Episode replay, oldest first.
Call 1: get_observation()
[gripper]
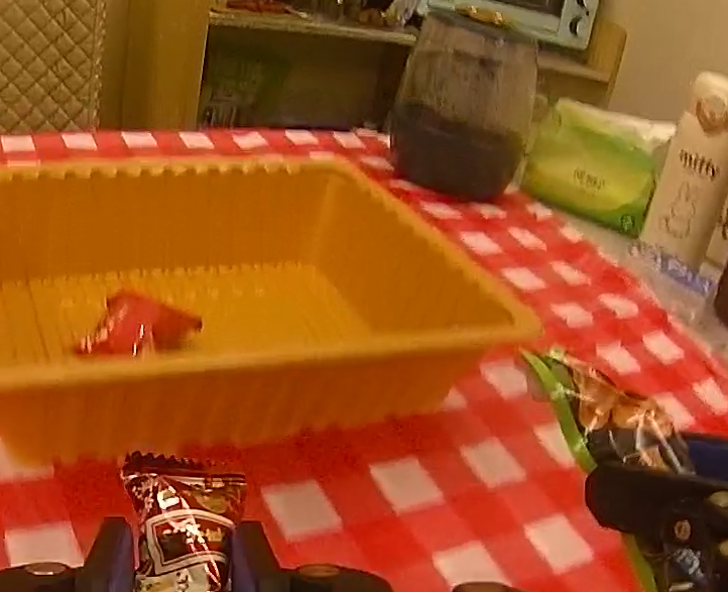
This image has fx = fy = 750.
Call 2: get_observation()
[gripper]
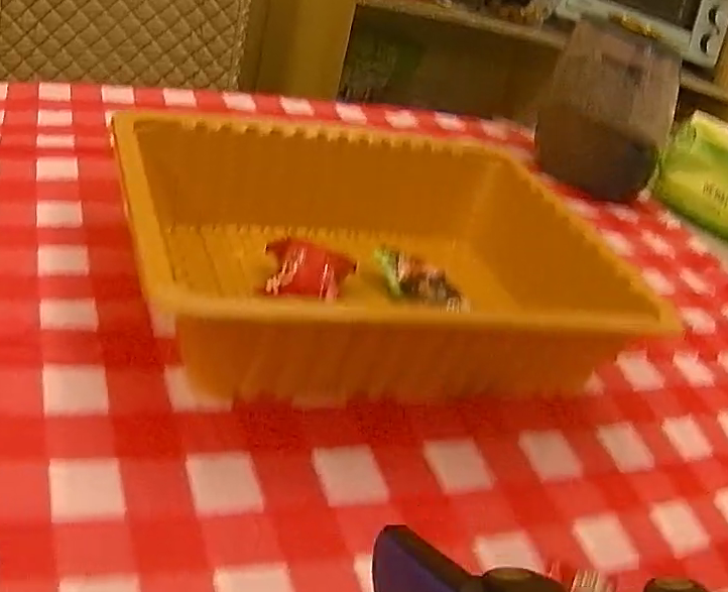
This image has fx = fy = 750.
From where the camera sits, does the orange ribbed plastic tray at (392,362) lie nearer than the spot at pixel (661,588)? nope
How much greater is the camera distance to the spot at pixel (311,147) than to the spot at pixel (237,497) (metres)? 0.180
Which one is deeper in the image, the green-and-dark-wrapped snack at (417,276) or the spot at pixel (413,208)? spot at pixel (413,208)
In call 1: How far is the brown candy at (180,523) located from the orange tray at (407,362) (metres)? 0.204
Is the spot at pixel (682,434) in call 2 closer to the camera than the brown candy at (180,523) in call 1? nope
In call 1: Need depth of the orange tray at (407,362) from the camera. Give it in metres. 0.343
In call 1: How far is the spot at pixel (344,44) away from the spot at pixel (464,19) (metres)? 0.987
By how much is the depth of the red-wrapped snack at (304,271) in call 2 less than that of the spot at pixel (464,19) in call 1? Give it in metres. 0.260
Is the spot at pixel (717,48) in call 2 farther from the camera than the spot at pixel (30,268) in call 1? yep
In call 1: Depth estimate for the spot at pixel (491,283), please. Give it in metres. 0.397
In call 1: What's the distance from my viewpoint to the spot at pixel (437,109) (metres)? 0.662
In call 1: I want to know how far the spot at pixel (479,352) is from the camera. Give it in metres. 0.365
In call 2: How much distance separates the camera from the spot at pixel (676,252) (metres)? 0.648
